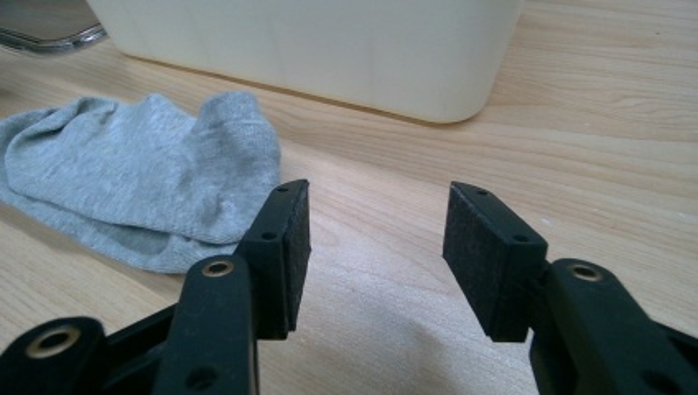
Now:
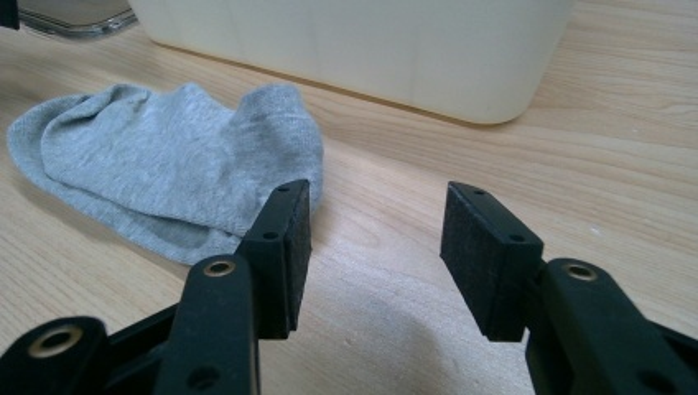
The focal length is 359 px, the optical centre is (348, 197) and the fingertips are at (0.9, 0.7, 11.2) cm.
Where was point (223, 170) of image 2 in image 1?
[183, 177]
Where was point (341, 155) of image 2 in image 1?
[304, 158]
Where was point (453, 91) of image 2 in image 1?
[410, 92]
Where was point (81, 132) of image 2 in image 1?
[47, 145]
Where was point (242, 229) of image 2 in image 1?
[201, 234]
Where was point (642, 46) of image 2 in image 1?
[596, 43]
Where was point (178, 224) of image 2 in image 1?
[142, 232]
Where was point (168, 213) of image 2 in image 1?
[129, 220]
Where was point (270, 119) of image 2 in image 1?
[227, 125]
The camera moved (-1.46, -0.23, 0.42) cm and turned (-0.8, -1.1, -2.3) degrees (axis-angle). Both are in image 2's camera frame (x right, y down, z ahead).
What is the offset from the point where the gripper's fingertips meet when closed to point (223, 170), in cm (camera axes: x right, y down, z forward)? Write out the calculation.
Match in image 1: (183, 177)
Lens distortion: small
With the camera's turn undone = (183, 177) rotated by (0.8, 1.1, 2.3) degrees = (192, 166)
Shift in x = 192 - 223 = -31 px
Pixels from centre = 192 - 348 = -156 px
Depth = (focal length * move right - pixels from centre * move ahead) / shift = (359 * (-1.46) - (-156) * 0.42) / (-31) = (-524.14 - (-65.52)) / (-31) = -458.62 / (-31) = 14.8 cm
Right of the camera = (x - centre x) * depth / focal length = (223 - 348) * 14.8 / 359 = -5.2 cm
Down from the camera = (y - centre y) * depth / focal length = (170 - 197) * 14.8 / 359 = -1.1 cm
Offset = (right, down, depth) - fingertips = (-5.2, -1.1, 14.8) - (0.9, 0.7, 11.2) = (-6.1, -1.8, 3.6) cm
If I closed now, would that point be between the fingertips? no
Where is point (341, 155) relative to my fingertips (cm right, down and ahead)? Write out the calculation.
Match in image 1: (304, 158)
Lens distortion: small
With the camera's turn undone = (304, 158) rotated by (0.8, 1.1, 2.3) degrees = (313, 151)
Shift in x = 313 - 341 = -28 px
Pixels from centre = 313 - 348 = -35 px
Depth = (focal length * move right - pixels from centre * move ahead) / shift = (359 * (-1.46) - (-35) * 0.42) / (-28) = (-524.14 - (-14.7)) / (-28) = -509.44 / (-28) = 18.2 cm
Right of the camera = (x - centre x) * depth / focal length = (341 - 348) * 18.2 / 359 = -0.4 cm
Down from the camera = (y - centre y) * depth / focal length = (155 - 197) * 18.2 / 359 = -2.1 cm
Offset = (right, down, depth) - fingertips = (-0.4, -2.1, 18.2) - (0.9, 0.7, 11.2) = (-1.3, -2.8, 7.0) cm
If I closed now, would that point be between the fingertips? no
